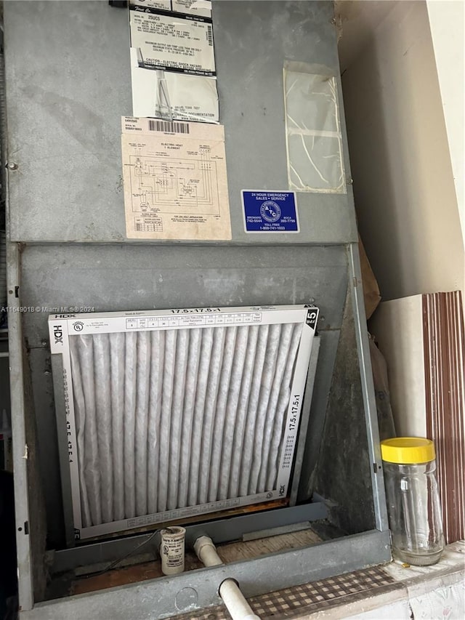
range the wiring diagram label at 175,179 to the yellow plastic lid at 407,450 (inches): 24
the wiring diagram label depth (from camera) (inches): 44
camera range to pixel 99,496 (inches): 48
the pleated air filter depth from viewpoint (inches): 47
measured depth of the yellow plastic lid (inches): 45
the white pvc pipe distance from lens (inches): 41
